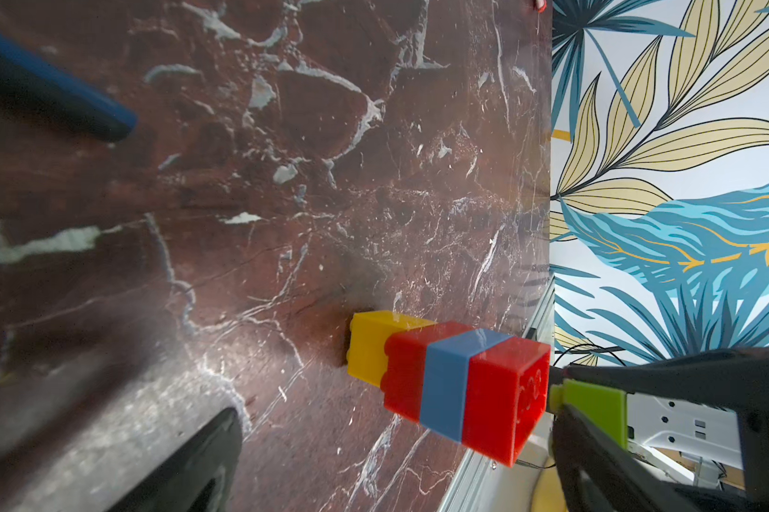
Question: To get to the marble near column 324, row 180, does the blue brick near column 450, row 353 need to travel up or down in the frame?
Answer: up

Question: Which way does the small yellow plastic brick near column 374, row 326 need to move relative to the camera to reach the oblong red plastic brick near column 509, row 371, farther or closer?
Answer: closer

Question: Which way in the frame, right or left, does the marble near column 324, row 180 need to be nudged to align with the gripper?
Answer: right

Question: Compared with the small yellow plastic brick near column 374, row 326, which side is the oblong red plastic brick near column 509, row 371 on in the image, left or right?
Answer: right

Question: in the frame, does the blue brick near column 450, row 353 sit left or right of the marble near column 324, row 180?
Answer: right

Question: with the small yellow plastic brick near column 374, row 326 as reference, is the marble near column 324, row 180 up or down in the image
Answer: up

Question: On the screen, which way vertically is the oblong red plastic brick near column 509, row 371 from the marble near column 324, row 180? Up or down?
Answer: down

